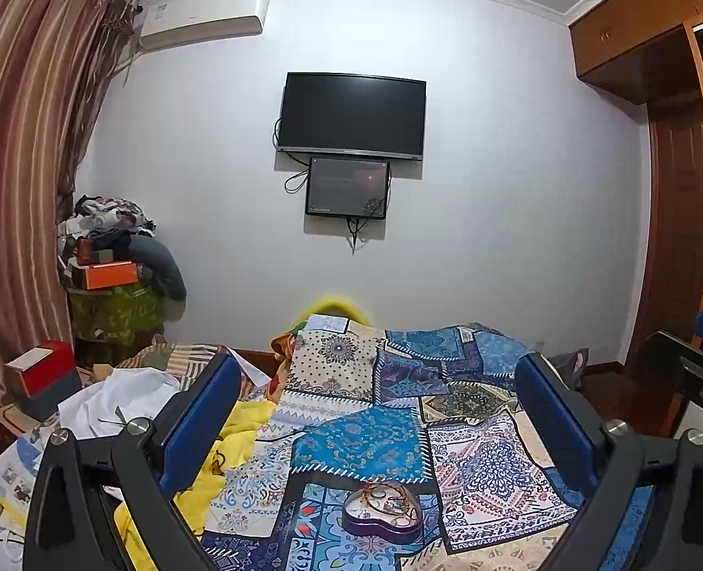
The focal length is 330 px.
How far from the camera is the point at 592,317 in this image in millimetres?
1783

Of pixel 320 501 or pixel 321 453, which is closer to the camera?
pixel 320 501

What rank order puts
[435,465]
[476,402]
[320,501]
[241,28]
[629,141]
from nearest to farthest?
[320,501] < [435,465] < [476,402] < [241,28] < [629,141]

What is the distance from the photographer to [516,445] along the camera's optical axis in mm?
447

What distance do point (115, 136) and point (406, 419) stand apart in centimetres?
222.3

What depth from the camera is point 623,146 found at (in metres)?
1.541

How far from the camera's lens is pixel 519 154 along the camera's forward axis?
157.9 centimetres

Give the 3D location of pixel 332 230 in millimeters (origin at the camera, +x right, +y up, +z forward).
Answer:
(-100, 282, 1674)

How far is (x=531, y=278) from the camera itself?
172.4cm

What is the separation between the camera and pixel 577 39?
52.37 inches

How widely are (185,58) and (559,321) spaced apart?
2.868 meters

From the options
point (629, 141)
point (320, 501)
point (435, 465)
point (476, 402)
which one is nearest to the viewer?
point (320, 501)

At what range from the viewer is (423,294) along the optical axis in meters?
1.744

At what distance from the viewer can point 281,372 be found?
0.932 m

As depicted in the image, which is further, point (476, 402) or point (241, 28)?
point (241, 28)

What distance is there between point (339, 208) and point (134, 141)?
4.508 feet

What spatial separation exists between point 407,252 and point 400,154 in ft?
1.665

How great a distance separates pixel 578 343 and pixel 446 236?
1.233m

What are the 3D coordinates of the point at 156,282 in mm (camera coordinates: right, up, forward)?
(-1057, 1, 1564)

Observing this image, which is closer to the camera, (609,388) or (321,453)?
(321,453)

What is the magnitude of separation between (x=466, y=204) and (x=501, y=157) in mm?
344

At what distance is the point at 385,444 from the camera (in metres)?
0.516

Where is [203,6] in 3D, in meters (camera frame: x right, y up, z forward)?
(-0.924, 1.596, 1.257)
